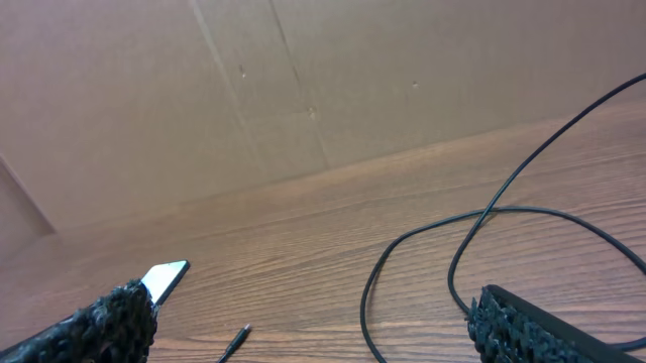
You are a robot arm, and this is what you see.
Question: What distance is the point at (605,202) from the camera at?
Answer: 13.1 in.

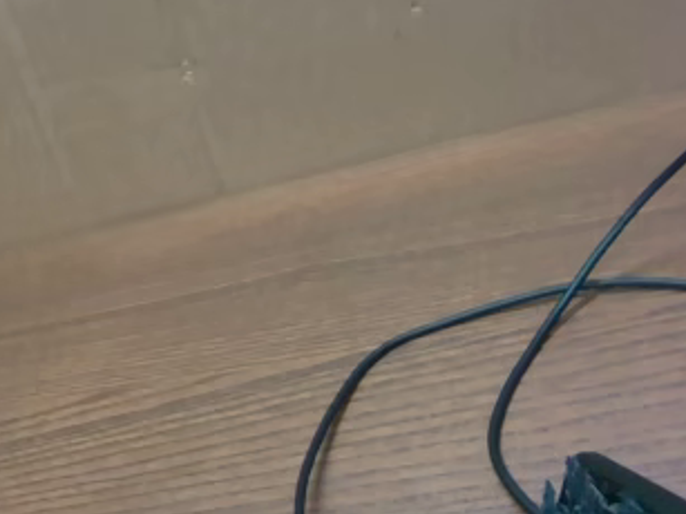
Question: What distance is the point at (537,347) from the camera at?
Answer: 15.0 in.

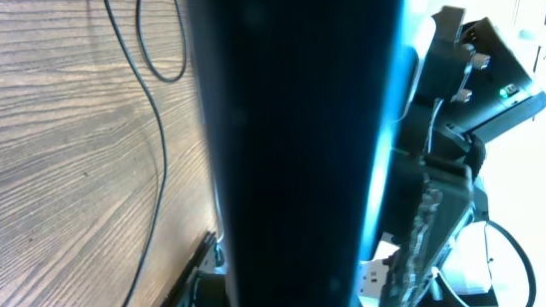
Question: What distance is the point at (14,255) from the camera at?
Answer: 10.7 in.

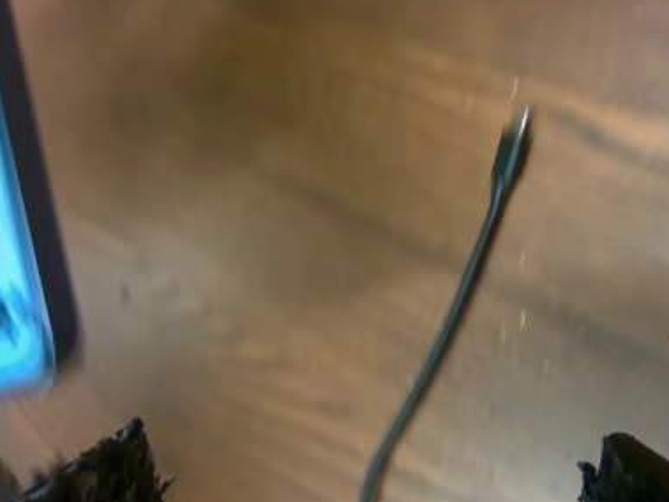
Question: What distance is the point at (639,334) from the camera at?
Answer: 7.4 in.

